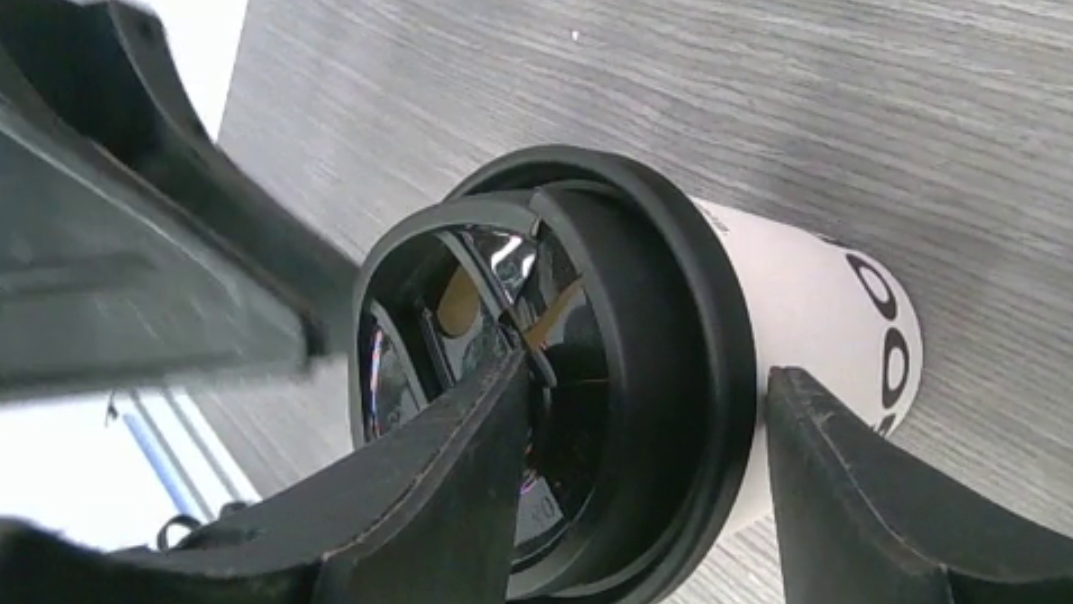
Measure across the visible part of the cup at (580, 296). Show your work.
Physical span ≈ 8.2 cm
Edge pixels: (486, 167), (744, 523)
Span in pixels = √((744 − 486)² + (523 − 167)²) = 440 px
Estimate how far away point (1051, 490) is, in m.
0.208
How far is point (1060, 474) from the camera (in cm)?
20.7
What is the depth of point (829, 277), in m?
0.187
